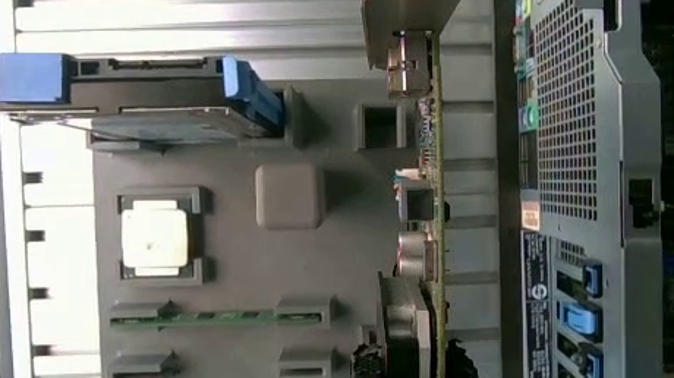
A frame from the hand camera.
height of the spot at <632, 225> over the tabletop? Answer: 6.6 inches.
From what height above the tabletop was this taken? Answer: 15.8 inches.
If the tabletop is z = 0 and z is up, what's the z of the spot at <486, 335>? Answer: 0.0 inches.
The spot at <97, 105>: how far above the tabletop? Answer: 6.2 inches.
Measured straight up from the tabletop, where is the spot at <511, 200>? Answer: 0.7 inches.
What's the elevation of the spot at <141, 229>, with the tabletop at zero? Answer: 1.0 inches.
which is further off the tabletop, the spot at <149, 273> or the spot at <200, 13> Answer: The spot at <149, 273>.
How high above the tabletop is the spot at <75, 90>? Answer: 6.2 inches.
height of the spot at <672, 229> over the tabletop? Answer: 0.7 inches.
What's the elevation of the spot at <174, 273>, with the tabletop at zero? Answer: 0.9 inches.
